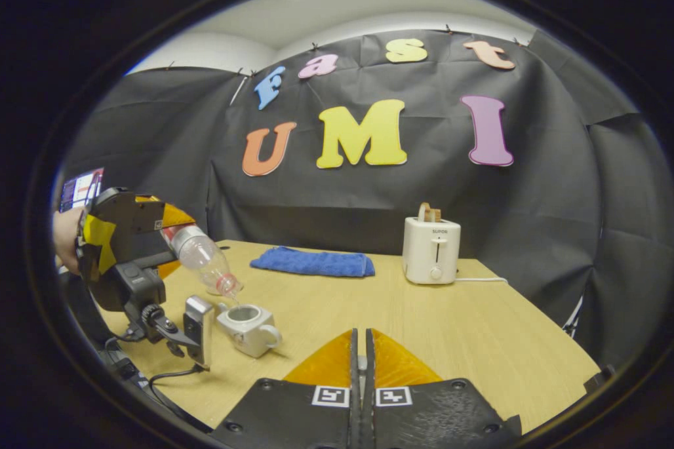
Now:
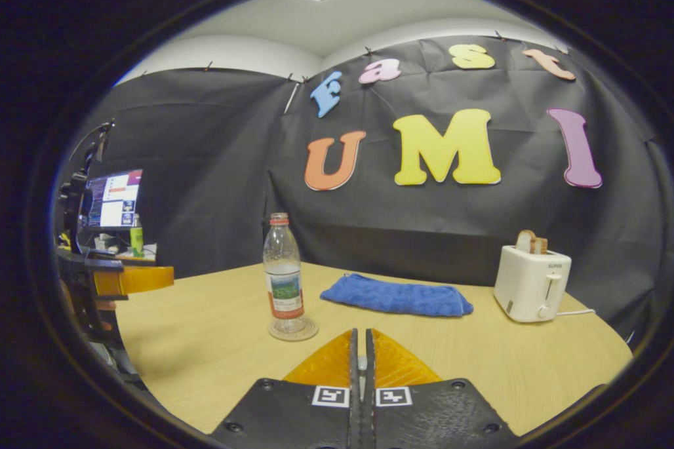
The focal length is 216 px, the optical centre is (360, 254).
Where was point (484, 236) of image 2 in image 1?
[391, 210]
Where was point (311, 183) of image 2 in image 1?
[247, 170]
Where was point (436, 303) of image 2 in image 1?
[341, 265]
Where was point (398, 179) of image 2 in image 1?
[319, 164]
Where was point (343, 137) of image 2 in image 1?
[277, 128]
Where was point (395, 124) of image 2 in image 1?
[321, 115]
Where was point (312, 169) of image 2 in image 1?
[249, 157]
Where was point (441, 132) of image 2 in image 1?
[358, 121]
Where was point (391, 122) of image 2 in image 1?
[318, 114]
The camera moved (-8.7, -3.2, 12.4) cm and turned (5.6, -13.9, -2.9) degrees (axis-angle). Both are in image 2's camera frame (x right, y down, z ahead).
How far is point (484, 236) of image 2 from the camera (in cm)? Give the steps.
Match in image 1: (391, 210)
Lens distortion: too large to triangulate
Estimated depth: about 60.5 cm
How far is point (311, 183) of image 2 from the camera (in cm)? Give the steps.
Match in image 1: (247, 170)
Lens distortion: too large to triangulate
Estimated depth: about 106.4 cm
